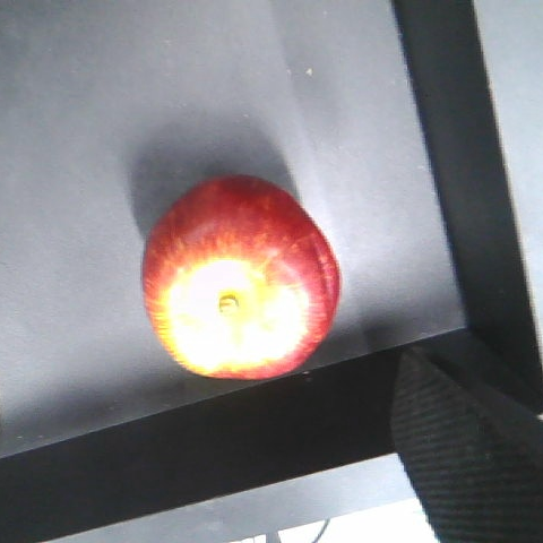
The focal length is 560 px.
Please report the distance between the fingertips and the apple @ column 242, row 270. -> 6.7cm
